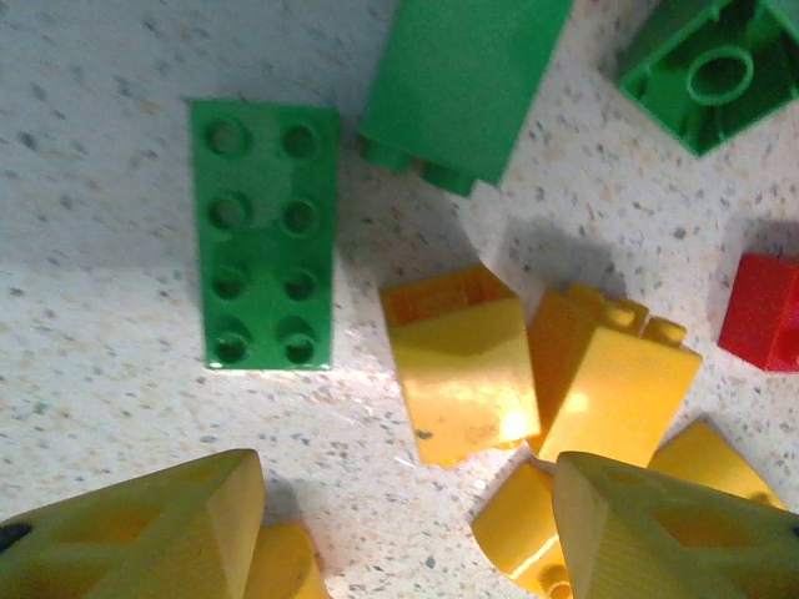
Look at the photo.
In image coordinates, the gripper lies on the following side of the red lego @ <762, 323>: left.
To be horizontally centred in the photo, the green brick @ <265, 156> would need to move right.
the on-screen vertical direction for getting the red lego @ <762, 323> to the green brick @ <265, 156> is up
